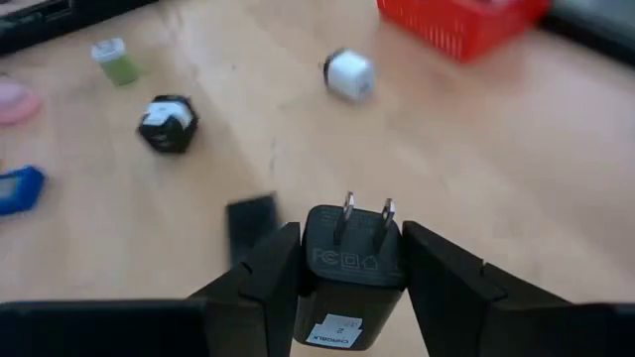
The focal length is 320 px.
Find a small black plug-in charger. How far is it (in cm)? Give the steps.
Location: (353, 277)
Edge pixels: (304, 267), (405, 276)
Apparent size = sqrt((405 - 304)^2 + (276 - 267)^2) = 101 px
Real size: about 2.9 cm
Depth = focal length * real size / apparent size = 320 * 2.9 / 101 = 9.2 cm
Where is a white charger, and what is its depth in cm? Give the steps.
Location: (349, 69)
Edge pixels: (326, 62), (373, 86)
Apparent size = sqrt((373 - 326)^2 + (86 - 62)^2) = 53 px
Real size: about 4.4 cm
Depth = focal length * real size / apparent size = 320 * 4.4 / 53 = 26.6 cm
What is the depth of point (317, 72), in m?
0.306
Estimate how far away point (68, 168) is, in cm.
27.2
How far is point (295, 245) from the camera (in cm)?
8.7
